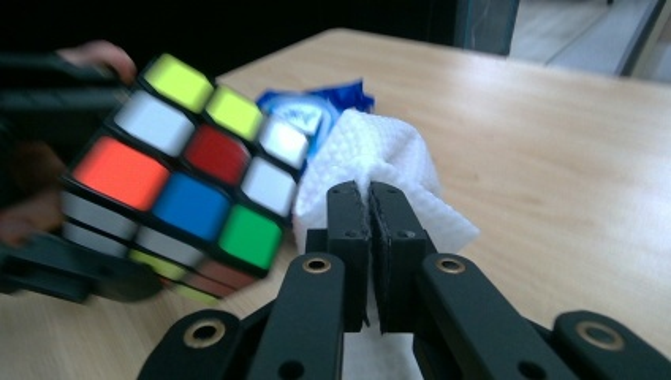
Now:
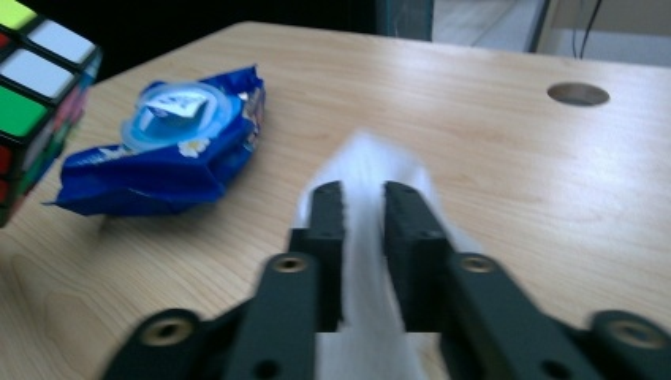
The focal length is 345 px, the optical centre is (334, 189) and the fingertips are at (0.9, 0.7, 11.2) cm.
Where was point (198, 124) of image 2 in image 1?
[316, 139]
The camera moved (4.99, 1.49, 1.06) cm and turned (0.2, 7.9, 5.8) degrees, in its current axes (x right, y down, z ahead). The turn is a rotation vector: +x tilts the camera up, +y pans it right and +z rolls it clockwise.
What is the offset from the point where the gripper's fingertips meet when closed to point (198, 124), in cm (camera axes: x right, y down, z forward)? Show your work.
Same point in image 1: (316, 139)
Lens distortion: small
Corrected for the turn = (316, 139) rotated by (-0.2, -7.9, -5.8) degrees = (263, 144)
Parallax in x = 263 − 198 = 65 px
Pixels from centre = 263 − 334 = -71 px
Depth = (focal length × move right − pixels from centre × move ahead) ÷ parallax = (345 × 4.99 − (-71) × 1.06) ÷ 65 = (1721.55 − (-75.26)) ÷ 65 = 1796.81 ÷ 65 = 27.6 cm
Right of the camera = (x − centre x) × depth ÷ focal length = (198 − 334) × 27.6 ÷ 345 = -10.9 cm
Down from the camera = (y − centre y) × depth ÷ focal length = (124 − 189) × 27.6 ÷ 345 = -5.2 cm
From the fingertips = (right, down, depth) − fingertips = (-10.9, -5.2, 27.6) − (0.9, 0.7, 11.2) = (-11.8, -5.9, 16.4) cm
Would the fingertips close on that exact spot? no
